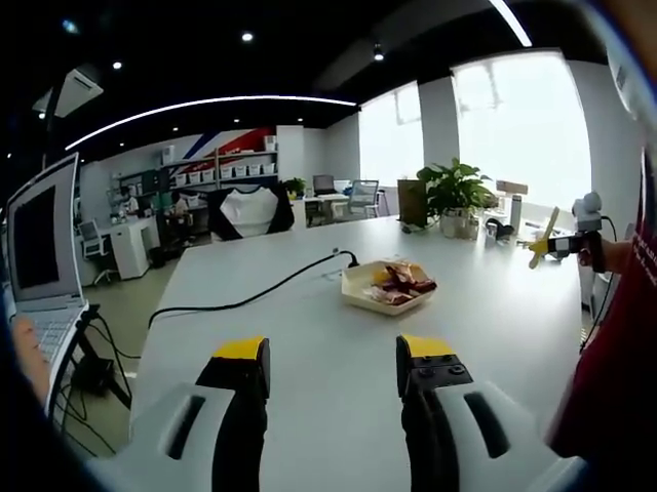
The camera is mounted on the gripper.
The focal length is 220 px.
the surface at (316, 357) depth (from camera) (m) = 0.29
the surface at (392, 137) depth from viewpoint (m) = 3.21
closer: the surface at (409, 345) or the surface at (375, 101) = surface at (409, 345)
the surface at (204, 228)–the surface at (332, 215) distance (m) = 2.76
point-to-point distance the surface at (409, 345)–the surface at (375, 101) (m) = 4.26
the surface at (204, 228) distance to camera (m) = 3.89
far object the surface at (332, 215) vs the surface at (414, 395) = surface at (332, 215)
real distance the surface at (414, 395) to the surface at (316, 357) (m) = 0.25
